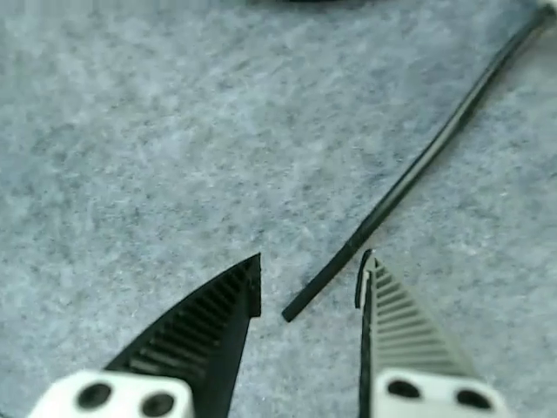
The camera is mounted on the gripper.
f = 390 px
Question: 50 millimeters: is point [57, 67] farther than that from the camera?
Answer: Yes

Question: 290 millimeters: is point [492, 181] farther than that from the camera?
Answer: No

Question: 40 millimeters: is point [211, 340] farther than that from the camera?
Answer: Yes

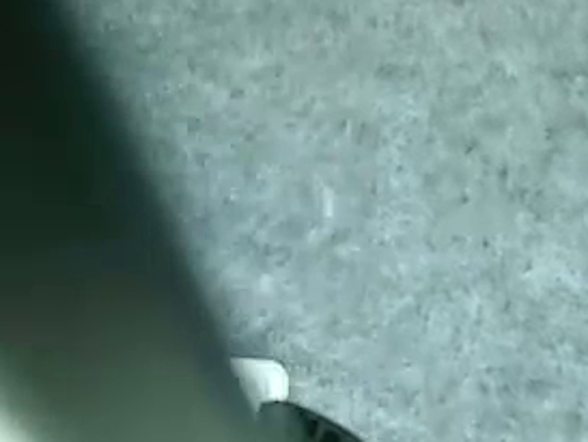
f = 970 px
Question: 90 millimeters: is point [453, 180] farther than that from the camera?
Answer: Yes

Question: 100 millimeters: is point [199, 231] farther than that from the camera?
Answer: Yes

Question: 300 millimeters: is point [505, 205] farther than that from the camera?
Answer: No

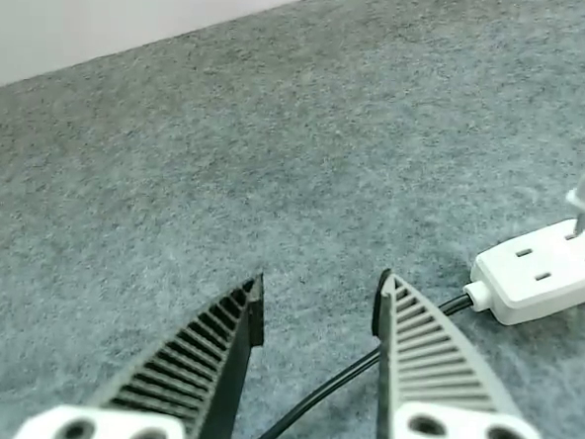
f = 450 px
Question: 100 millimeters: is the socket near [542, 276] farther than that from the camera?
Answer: Yes

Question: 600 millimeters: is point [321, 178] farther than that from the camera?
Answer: No

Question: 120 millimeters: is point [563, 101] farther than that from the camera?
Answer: Yes

